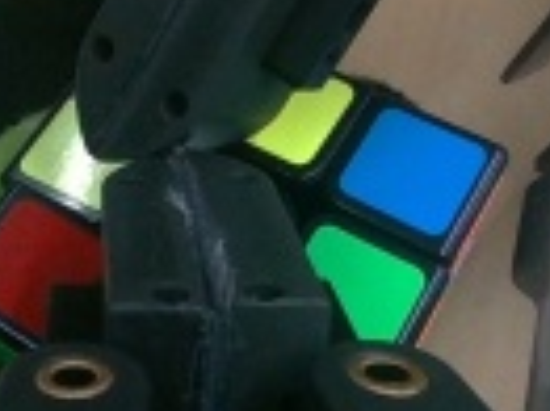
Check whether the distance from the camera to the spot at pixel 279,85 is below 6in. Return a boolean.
true
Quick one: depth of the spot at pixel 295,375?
77mm
